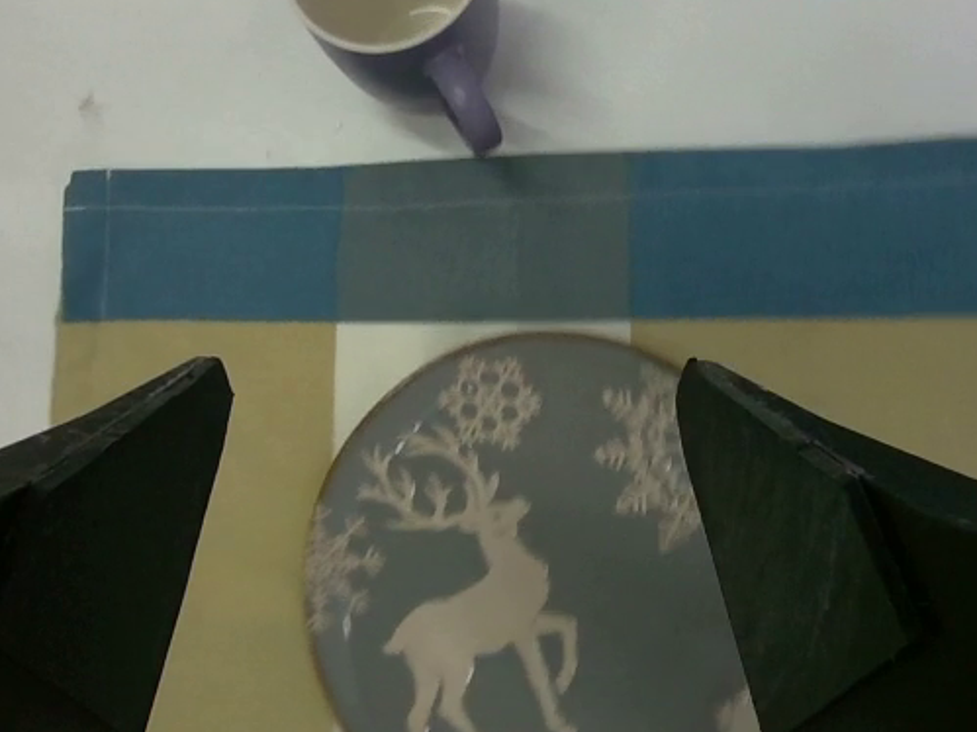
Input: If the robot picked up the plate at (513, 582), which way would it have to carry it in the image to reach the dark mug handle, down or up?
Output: up
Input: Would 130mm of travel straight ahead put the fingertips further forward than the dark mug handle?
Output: no
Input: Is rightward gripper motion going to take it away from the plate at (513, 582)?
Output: no
